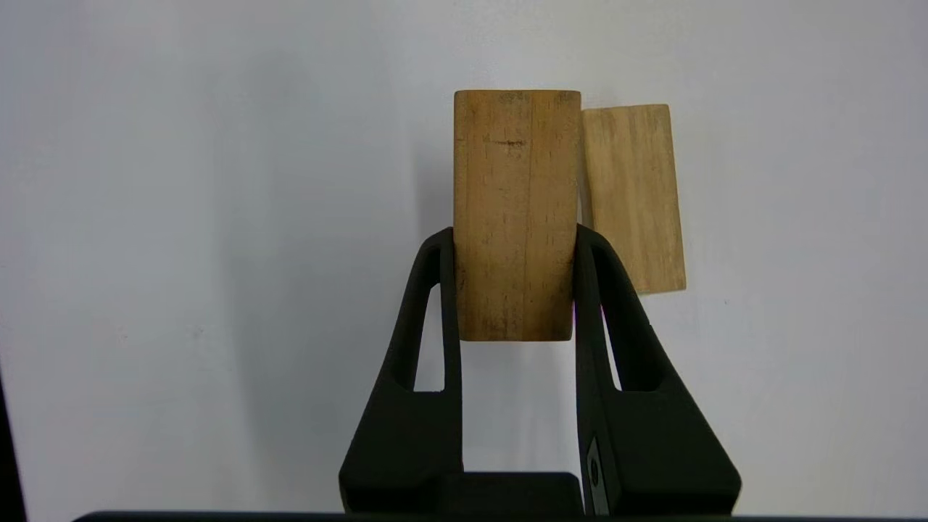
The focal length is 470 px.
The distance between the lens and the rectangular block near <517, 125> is 0.116 m.
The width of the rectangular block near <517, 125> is 0.031 m.
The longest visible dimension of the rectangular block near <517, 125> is 0.064 m.
